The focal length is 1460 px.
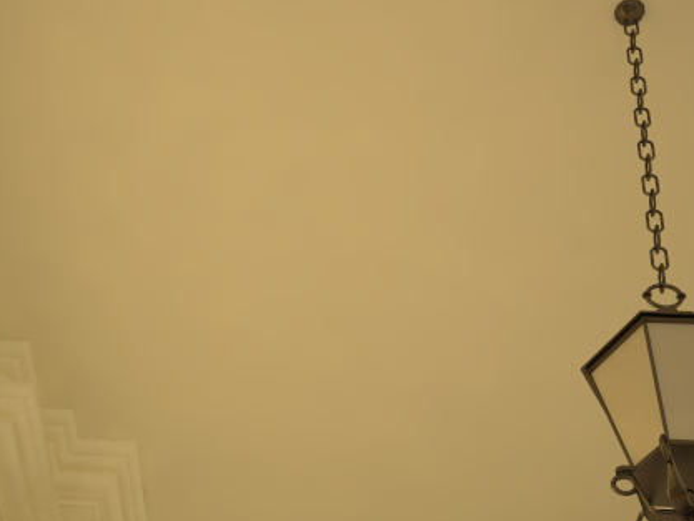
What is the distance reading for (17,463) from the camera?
6.57 m

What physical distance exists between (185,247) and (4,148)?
0.88m

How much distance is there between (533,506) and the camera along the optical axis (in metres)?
7.44

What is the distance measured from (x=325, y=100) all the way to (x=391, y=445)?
6.37ft

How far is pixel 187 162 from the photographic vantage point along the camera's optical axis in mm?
6225

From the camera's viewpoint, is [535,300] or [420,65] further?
[535,300]

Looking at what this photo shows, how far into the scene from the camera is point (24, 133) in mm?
6165

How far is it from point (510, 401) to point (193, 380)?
150 centimetres

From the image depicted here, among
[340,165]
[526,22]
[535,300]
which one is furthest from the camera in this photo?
[535,300]

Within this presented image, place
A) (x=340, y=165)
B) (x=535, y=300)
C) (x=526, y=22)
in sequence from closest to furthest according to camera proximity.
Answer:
(x=526, y=22) → (x=340, y=165) → (x=535, y=300)

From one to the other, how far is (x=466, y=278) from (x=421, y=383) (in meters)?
0.65

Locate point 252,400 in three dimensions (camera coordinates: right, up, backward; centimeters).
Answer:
(-45, -66, -706)

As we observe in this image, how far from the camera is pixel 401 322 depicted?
6.71 meters

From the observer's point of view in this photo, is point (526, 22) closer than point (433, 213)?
Yes

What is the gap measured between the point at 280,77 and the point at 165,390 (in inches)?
70.7

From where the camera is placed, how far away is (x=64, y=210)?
640 cm

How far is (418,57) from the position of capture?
5893 mm

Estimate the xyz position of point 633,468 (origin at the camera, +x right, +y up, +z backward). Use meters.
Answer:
(0.76, -0.55, -3.96)

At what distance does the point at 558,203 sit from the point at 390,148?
74 cm

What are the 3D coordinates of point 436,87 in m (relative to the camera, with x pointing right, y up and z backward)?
(0.33, 0.64, -5.97)

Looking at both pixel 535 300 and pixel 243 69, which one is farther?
pixel 535 300

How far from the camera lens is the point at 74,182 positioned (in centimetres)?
631

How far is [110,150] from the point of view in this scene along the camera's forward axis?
244 inches
